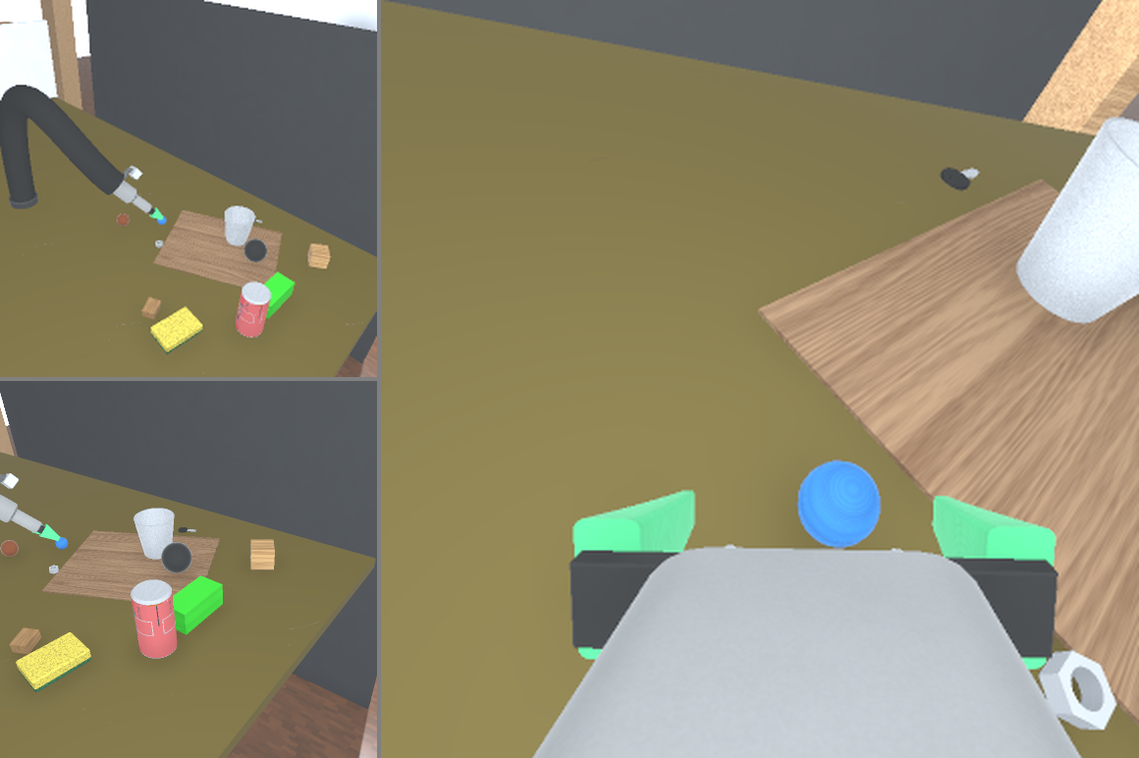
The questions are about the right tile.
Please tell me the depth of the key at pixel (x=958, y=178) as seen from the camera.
The depth is 34.2 centimetres.
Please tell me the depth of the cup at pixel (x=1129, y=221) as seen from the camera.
The depth is 21.0 centimetres.
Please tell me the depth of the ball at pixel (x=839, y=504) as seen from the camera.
The depth is 14.8 centimetres.
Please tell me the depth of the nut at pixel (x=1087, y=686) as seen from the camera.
The depth is 15.3 centimetres.
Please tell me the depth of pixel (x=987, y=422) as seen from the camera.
The depth is 21.1 centimetres.
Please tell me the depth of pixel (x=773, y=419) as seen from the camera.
The depth is 19.3 centimetres.
